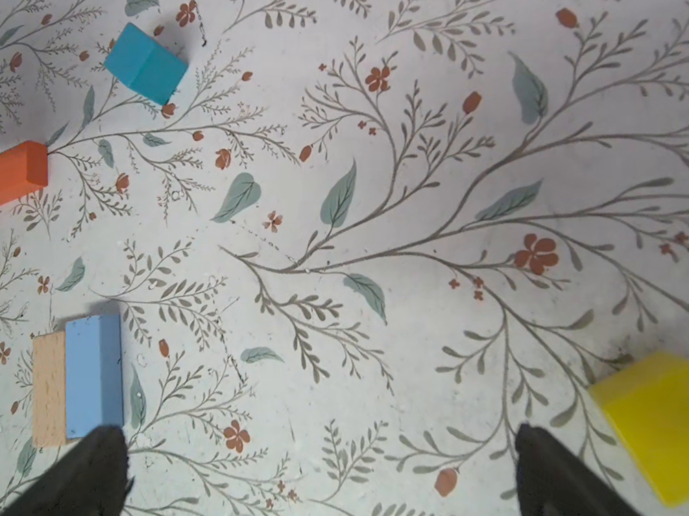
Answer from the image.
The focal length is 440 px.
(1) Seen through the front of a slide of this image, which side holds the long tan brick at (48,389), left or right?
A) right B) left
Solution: B
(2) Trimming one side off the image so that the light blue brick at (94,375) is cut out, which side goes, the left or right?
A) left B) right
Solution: A
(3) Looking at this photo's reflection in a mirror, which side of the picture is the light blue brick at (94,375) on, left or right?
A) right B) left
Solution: A
